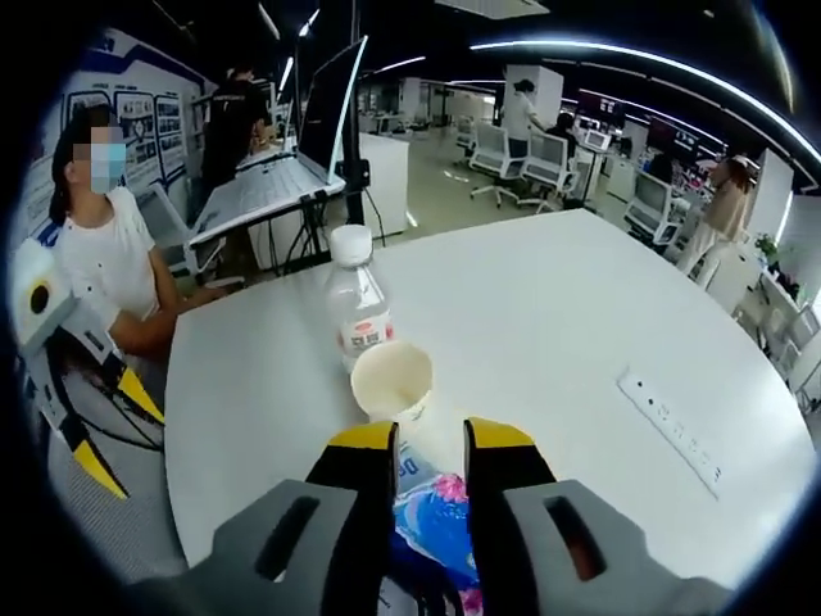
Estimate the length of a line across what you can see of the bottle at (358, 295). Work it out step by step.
Real size ≈ 4.8 cm
Edge pixels: (328, 303), (384, 289)
Size in pixels = sqrt((384 - 328)^2 + (303 - 289)^2) = 58 px
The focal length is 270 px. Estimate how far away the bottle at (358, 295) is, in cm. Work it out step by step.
Distance from the camera = focal length * real size / size in pixels = 270 * 4.8 / 58 = 22.3 cm
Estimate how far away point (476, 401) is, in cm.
27.8
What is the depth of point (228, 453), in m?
0.199
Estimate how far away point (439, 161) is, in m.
4.215
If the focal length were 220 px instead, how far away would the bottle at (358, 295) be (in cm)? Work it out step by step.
Distance from the camera = focal length * real size / size in pixels = 220 * 4.8 / 58 = 18.2 cm
